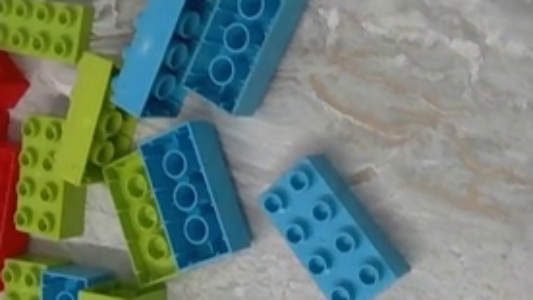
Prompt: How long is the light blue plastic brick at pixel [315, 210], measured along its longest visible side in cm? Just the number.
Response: 6

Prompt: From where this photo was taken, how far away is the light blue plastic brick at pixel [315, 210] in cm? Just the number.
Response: 32

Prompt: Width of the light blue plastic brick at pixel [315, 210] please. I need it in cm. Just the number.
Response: 3

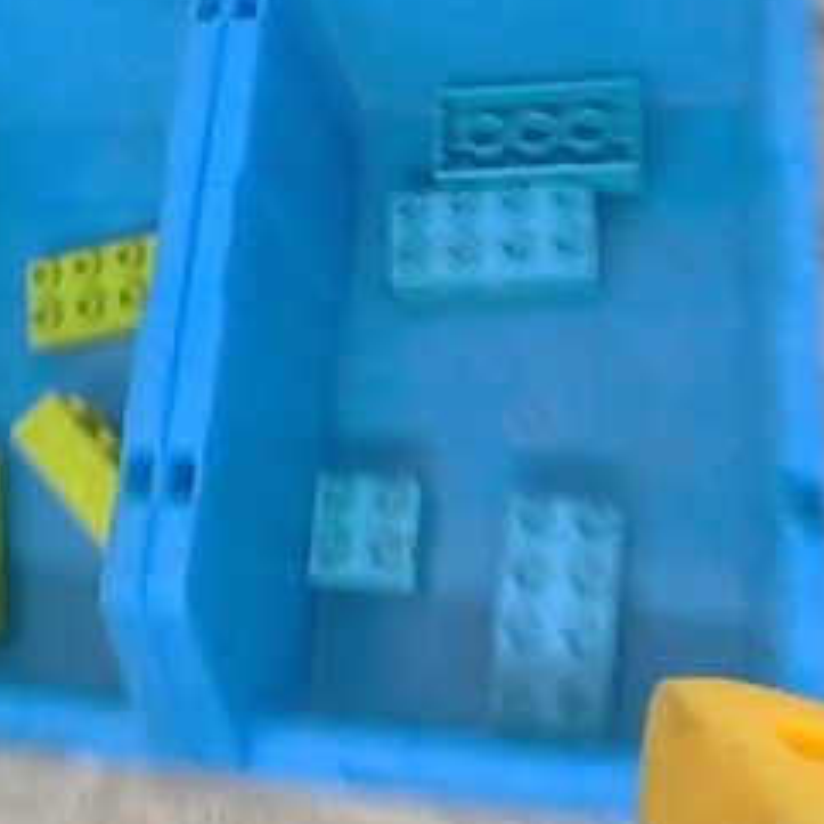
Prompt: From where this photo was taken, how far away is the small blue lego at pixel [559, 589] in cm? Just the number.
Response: 37

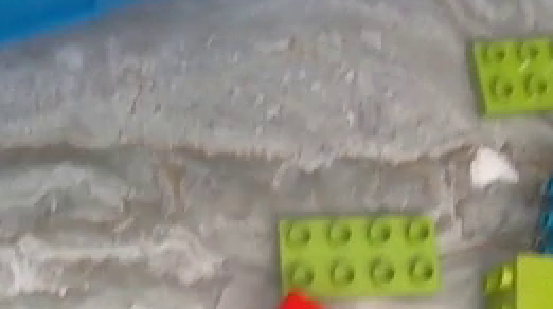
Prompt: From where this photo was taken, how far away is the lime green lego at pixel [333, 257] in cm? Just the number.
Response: 33

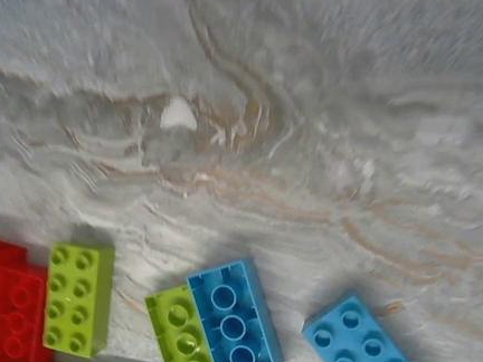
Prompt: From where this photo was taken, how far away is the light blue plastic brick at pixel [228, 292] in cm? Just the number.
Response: 23

